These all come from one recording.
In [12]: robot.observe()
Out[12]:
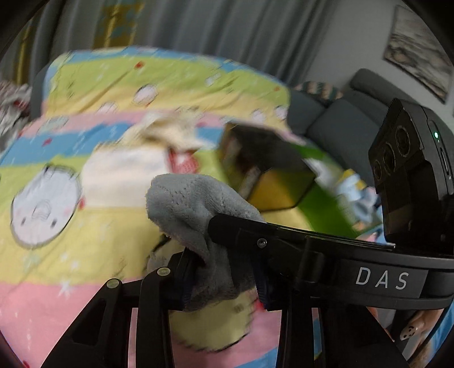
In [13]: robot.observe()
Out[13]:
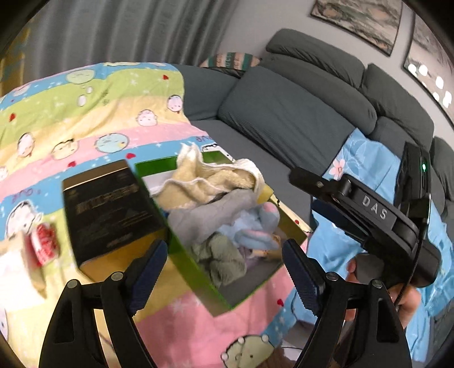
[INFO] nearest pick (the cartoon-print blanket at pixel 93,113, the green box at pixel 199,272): green box
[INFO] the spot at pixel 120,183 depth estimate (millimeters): 211
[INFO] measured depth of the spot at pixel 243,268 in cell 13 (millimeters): 211
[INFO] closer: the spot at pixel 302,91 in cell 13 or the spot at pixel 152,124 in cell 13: spot at pixel 152,124 in cell 13
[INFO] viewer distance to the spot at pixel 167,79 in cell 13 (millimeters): 513
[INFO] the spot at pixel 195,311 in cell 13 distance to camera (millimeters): 204
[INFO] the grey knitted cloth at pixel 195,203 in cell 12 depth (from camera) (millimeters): 109
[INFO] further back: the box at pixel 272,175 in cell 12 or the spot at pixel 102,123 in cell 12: spot at pixel 102,123 in cell 12
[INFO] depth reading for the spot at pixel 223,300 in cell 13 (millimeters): 164
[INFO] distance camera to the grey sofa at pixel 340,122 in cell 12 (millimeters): 715
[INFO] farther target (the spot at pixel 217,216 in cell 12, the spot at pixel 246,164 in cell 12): spot at pixel 246,164 in cell 12
